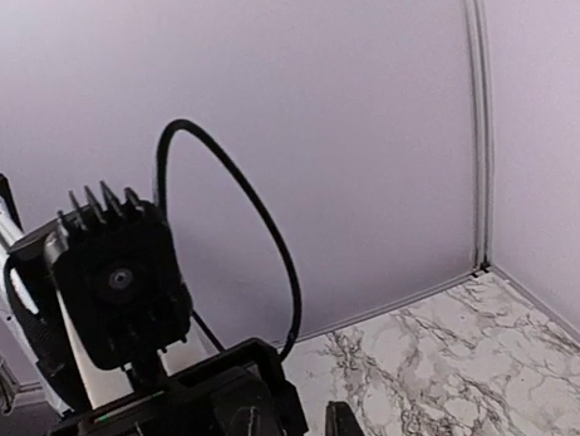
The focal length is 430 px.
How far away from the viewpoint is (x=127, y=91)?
593 millimetres

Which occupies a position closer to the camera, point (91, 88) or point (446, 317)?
point (91, 88)

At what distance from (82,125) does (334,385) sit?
1.836 feet

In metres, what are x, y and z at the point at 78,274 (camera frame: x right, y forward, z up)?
(-0.057, 0.106, -0.015)

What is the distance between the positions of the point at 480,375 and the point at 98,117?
0.70 metres

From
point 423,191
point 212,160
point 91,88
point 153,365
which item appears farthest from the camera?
point 423,191

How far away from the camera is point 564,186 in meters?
0.61

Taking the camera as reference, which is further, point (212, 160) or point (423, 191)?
point (423, 191)

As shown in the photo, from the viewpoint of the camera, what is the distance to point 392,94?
2.330 ft

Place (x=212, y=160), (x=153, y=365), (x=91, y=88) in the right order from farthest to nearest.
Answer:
(x=212, y=160)
(x=91, y=88)
(x=153, y=365)

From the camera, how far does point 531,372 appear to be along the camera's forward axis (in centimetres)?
56.9

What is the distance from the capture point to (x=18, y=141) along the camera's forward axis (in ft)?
1.87

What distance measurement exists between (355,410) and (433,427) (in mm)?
119

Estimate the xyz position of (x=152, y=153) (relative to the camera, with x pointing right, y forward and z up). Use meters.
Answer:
(-0.211, 0.637, 0.097)

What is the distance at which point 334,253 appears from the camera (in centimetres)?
78.1

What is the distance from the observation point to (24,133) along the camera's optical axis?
0.57 m

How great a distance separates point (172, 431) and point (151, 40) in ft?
1.89

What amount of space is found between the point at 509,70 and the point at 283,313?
0.60m

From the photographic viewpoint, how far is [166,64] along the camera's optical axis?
59.6 centimetres

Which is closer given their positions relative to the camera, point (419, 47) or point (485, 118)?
point (419, 47)

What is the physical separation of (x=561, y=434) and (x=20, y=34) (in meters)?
0.95

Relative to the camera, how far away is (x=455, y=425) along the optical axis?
528 millimetres

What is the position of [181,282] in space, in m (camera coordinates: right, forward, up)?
(-0.033, 0.129, -0.020)
